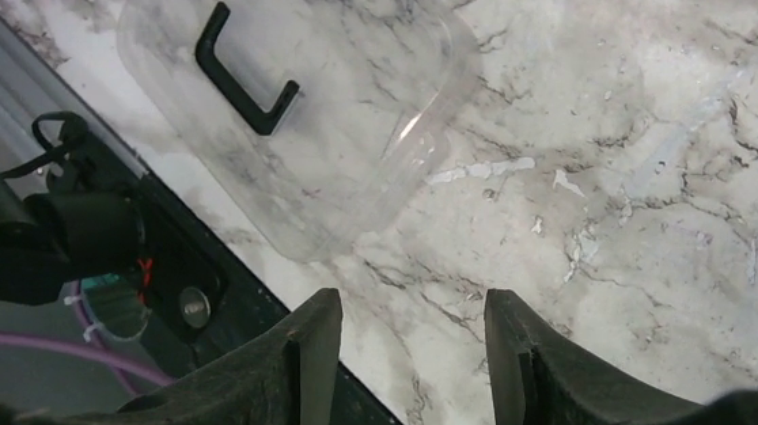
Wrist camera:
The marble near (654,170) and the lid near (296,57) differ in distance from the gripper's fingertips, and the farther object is the lid.
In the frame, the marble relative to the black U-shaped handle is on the right.
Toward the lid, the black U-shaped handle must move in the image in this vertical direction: up.
